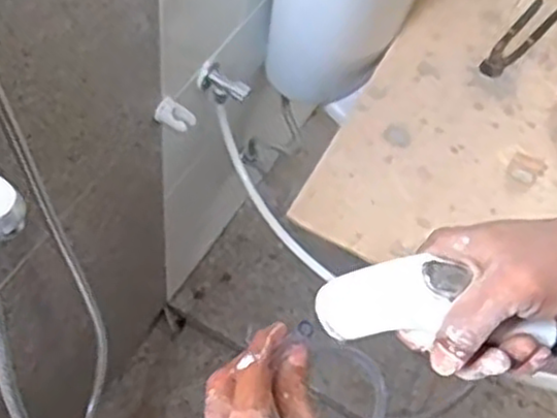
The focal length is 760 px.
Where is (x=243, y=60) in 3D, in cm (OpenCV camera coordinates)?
(-5.5, -23.5, 123.9)

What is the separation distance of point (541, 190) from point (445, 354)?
85.9 centimetres

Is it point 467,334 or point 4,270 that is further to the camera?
point 4,270

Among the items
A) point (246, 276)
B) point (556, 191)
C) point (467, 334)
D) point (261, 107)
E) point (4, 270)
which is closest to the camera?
point (467, 334)

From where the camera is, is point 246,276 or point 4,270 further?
point 246,276

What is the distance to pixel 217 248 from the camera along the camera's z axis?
5.069 ft

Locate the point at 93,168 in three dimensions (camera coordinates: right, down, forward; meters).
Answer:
(-0.222, -0.048, 0.917)

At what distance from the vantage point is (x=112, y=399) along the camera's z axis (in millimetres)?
1365

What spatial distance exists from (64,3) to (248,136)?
2.261 ft

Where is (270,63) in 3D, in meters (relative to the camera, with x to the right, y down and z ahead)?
(-0.013, -0.230, 1.237)

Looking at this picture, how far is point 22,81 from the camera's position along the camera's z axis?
0.705 m

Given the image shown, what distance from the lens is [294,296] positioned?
1.543 m

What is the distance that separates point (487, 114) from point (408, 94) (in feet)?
0.411

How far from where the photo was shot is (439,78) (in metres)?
1.251

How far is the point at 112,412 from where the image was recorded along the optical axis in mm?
1352

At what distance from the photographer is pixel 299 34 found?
1.186 m

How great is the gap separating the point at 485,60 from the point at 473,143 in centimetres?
18.1

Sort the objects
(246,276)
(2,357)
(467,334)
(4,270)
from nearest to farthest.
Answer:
(467,334) → (2,357) → (4,270) → (246,276)

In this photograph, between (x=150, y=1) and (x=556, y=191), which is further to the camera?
(x=556, y=191)

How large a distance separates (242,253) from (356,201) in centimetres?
50.9

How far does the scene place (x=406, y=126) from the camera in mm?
1170

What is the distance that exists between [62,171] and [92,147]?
0.162ft

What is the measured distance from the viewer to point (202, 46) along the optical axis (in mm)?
1212
